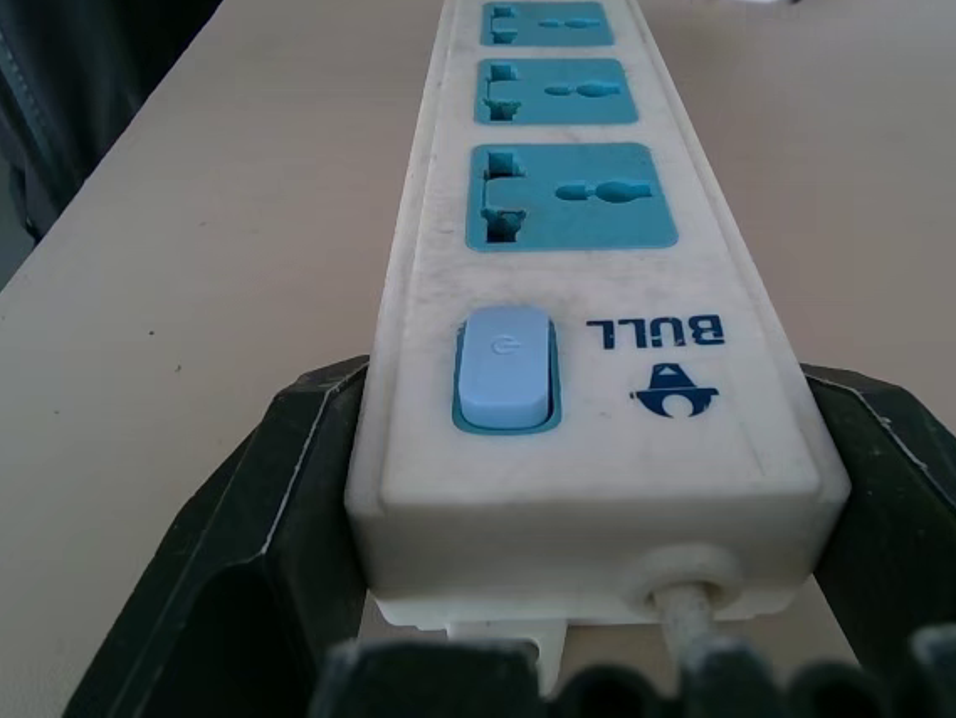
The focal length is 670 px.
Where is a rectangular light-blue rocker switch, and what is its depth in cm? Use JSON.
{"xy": [503, 374], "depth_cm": 7.6}
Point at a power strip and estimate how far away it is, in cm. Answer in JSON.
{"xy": [592, 432], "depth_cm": 7.4}
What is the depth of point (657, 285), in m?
0.09
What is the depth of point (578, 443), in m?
0.07
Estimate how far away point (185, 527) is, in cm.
6.1
